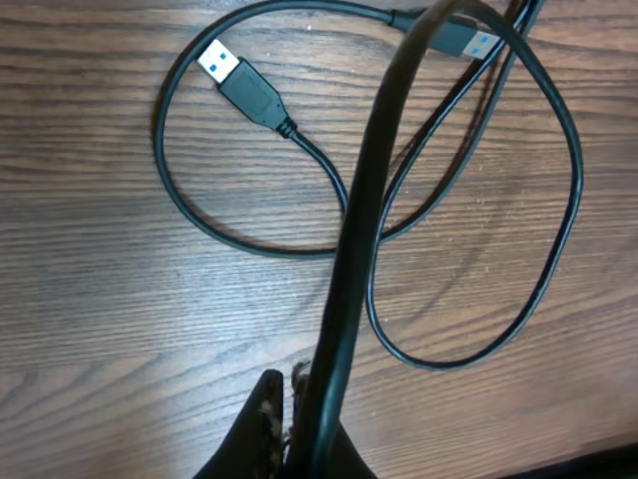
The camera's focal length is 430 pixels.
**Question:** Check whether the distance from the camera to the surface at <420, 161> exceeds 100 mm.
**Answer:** Yes.

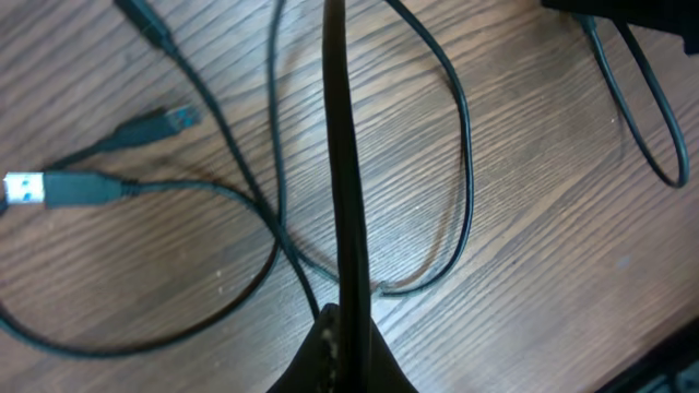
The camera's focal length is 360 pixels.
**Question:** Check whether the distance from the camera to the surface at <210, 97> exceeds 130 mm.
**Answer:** Yes.

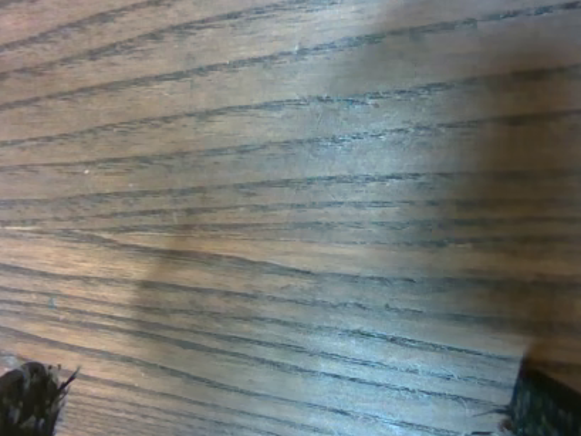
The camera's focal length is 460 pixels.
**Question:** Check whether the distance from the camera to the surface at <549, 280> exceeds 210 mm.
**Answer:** No.

